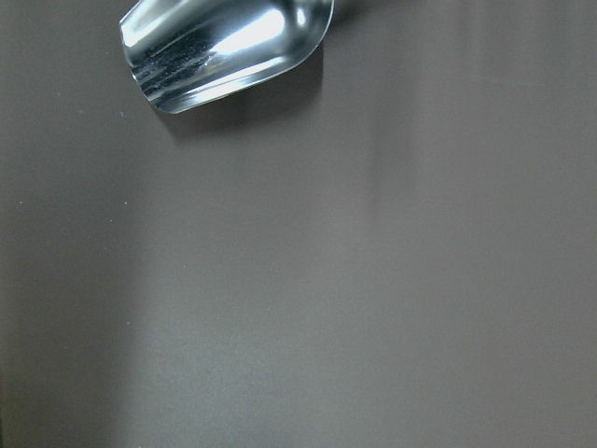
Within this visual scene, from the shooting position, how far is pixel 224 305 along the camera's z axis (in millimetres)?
322

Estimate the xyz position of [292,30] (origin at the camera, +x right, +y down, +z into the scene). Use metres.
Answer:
(-0.005, -0.129, 0.290)

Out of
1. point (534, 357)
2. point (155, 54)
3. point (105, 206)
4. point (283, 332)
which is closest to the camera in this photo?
point (155, 54)

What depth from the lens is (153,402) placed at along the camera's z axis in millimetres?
319

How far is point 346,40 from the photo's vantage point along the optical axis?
32.5 cm

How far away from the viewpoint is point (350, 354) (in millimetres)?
337

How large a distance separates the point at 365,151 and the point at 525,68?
14.8 cm

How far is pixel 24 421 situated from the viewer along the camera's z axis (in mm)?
308

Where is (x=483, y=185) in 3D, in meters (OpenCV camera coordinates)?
(0.147, -0.030, 0.344)

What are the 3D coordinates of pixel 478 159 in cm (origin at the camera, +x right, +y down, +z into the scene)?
(14.2, -5.0, 34.3)

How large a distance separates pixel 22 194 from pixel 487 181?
1.136ft

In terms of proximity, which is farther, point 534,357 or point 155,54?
point 534,357

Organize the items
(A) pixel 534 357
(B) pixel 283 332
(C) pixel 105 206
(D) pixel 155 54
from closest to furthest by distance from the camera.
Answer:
(D) pixel 155 54
(C) pixel 105 206
(B) pixel 283 332
(A) pixel 534 357

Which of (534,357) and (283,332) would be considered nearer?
(283,332)

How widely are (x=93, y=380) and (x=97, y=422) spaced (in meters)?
0.032

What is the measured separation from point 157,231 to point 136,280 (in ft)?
0.125

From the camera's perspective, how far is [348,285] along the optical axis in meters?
0.334

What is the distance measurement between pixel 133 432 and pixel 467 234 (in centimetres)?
29.6

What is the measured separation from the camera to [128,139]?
1.011 ft

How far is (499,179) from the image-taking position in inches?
13.61

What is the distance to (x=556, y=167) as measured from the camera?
13.85 inches

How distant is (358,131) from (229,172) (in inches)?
4.03

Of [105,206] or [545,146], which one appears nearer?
[105,206]
